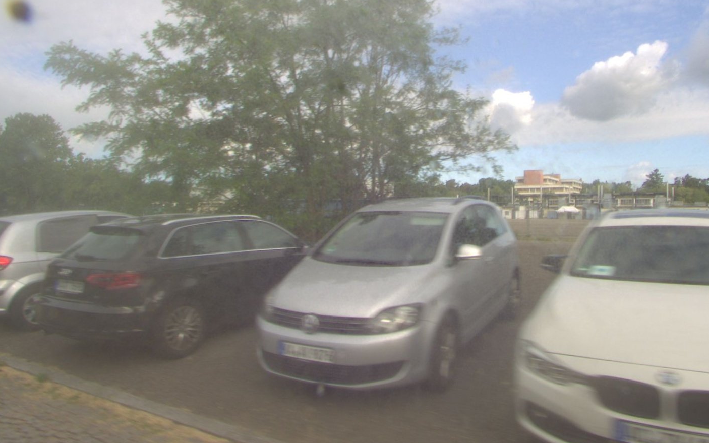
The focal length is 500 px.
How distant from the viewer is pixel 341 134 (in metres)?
11.1

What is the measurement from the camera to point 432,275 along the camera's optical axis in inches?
165

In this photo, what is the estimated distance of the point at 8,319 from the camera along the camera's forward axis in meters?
7.46

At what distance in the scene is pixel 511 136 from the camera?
15.3m

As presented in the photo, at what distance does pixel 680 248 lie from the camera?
3779mm

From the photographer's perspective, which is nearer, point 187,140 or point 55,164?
point 187,140

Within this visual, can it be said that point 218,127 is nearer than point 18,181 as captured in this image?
Yes

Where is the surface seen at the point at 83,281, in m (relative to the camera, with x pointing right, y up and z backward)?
(-2.61, -0.56, -5.05)

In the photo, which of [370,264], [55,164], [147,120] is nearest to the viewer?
[370,264]

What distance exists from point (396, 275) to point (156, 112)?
959 cm

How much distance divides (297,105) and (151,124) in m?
3.01

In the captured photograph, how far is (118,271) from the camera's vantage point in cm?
495

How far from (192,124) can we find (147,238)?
21.6 ft

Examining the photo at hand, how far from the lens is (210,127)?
12.2 metres

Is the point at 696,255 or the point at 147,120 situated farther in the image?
the point at 147,120

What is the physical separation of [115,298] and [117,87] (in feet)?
27.0

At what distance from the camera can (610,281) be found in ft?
11.8

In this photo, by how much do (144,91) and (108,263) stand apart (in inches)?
304

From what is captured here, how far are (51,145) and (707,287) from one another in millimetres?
64954

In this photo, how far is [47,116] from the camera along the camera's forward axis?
55833 millimetres

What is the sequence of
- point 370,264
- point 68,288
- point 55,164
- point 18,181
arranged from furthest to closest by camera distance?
point 18,181, point 55,164, point 68,288, point 370,264

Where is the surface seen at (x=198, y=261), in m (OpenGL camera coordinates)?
(-1.68, -0.41, -5.56)

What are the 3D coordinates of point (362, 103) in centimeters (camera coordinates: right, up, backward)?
(18, 242, -1054)
